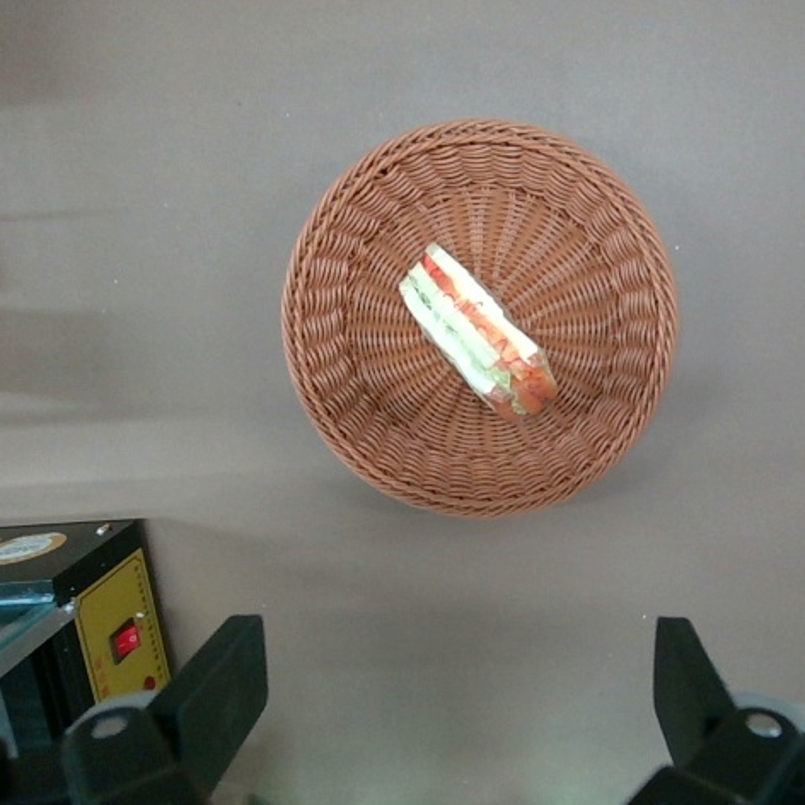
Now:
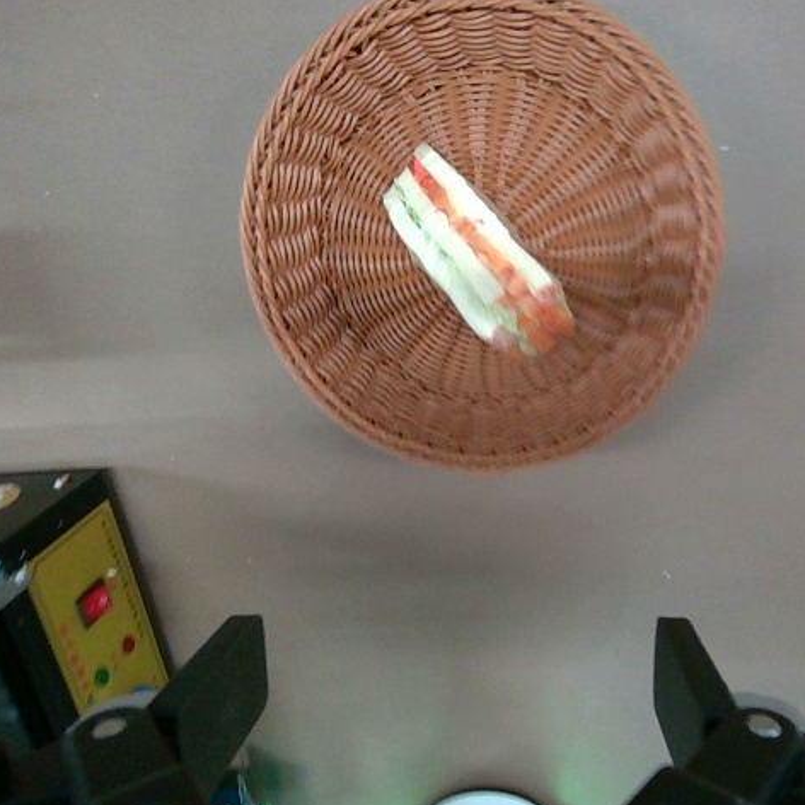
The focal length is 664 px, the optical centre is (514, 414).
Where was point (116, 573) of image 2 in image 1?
[144, 616]
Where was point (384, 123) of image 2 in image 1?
[401, 227]
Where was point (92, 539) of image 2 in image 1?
[126, 582]
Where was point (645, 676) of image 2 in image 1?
[627, 717]
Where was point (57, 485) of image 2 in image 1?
[99, 532]
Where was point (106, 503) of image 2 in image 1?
[139, 551]
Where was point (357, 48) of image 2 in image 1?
[383, 171]
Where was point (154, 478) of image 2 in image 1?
[183, 529]
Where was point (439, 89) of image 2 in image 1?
[446, 201]
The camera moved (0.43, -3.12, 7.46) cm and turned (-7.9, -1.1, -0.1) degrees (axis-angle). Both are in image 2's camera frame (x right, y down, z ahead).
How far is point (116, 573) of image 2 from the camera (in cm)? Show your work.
Same point in image 1: (144, 616)
Lens distortion: small
Without the rotation = (144, 616) rotated by (7.9, 1.1, 0.1) degrees = (171, 517)
Shift in y = 517 - 573 = -56 px
Pixels from centre = 517 - 414 = 103 px
Depth = (focal length × move down - pixels from centre × move ahead) / shift = (664 × (-3.12) - 103 × 7.46) / (-56) = (-2071.68 - 768.38) / (-56) = -2840.06 / (-56) = 50.7 cm
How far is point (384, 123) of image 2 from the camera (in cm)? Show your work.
Same point in image 1: (401, 227)
Lens distortion: small
Without the rotation = (401, 227) rotated by (7.9, 1.1, 0.1) degrees = (409, 124)
Shift in x = 409 - 384 = 25 px
Pixels from centre = 409 - 514 = -105 px
Depth = (focal length × move right - pixels from centre × move ahead) / shift = (664 × 0.43 - (-105) × 7.46) / 25 = (285.52 - (-783.3)) / 25 = 1068.82 / 25 = 42.8 cm
